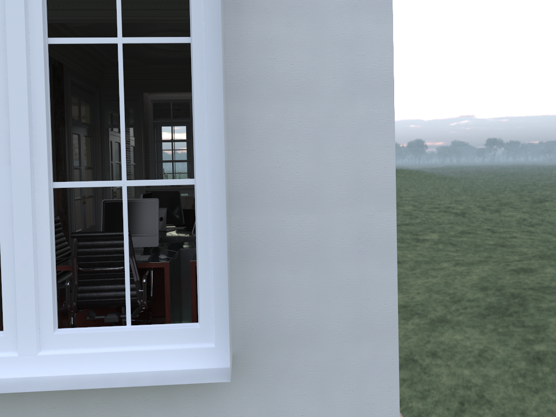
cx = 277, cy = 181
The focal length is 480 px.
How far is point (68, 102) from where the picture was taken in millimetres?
5988

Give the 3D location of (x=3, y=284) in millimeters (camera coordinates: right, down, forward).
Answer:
(-1034, 387, 1811)

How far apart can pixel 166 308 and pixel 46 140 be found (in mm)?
2305

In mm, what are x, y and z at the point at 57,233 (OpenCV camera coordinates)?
(-2196, 519, 4783)

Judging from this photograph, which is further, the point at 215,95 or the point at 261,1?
the point at 261,1

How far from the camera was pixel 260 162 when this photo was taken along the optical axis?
198 cm

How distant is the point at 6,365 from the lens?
181cm

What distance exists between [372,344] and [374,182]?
2.25 ft

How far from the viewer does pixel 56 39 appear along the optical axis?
182cm

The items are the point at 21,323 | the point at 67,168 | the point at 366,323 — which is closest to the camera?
the point at 21,323

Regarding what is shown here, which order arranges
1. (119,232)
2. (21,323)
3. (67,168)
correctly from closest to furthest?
1. (21,323)
2. (119,232)
3. (67,168)

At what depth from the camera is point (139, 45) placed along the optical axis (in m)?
5.91

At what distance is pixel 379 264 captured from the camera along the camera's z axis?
6.64 ft

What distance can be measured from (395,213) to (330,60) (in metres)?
0.69

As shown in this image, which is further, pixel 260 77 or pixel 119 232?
pixel 119 232

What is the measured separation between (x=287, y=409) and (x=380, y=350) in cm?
46

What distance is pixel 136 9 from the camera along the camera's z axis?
4.14m

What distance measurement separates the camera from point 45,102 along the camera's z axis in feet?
5.93

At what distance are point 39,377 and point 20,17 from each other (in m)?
1.34

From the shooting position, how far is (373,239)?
2.02 meters

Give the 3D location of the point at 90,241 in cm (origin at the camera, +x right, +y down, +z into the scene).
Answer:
(-136, 44, 350)

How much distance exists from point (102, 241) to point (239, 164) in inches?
77.5

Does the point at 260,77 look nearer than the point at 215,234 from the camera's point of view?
No
